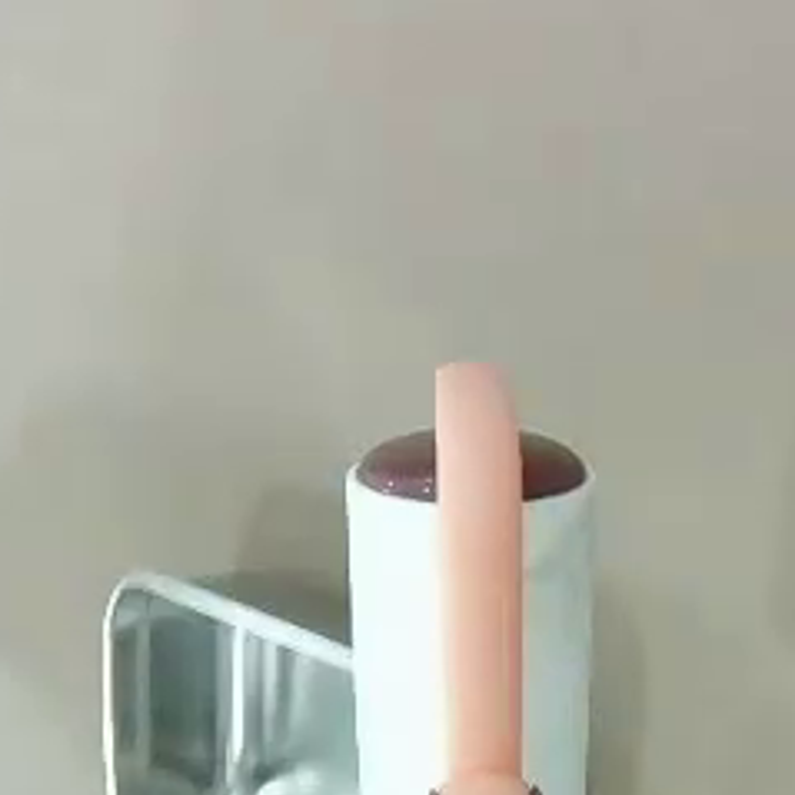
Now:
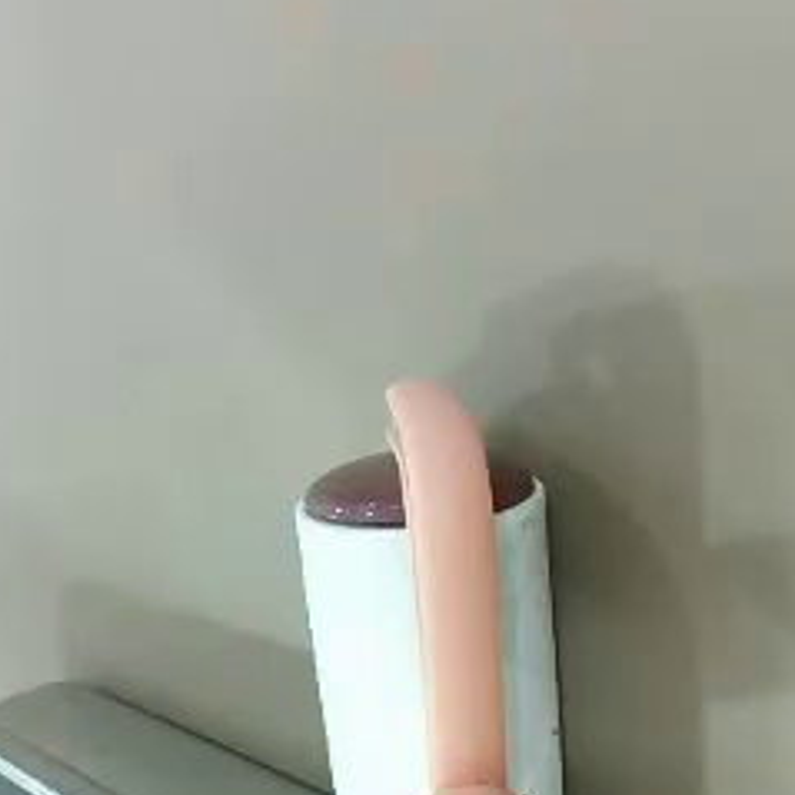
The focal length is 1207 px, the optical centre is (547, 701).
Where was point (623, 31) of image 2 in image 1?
out of view
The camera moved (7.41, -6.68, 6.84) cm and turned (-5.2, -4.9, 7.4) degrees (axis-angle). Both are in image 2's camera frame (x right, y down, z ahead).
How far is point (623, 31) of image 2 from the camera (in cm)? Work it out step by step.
Match in image 1: out of view, so can't triangulate
Depth by eye ≈ 17.4 cm
